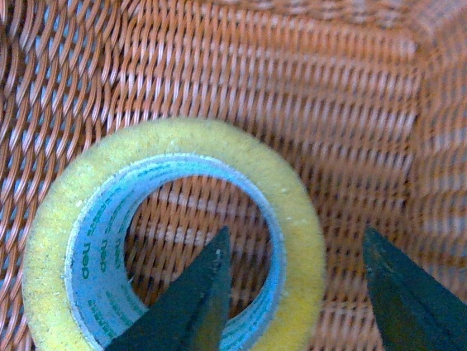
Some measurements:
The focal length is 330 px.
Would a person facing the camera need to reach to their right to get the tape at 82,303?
yes
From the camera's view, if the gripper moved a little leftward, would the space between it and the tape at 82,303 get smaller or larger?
smaller
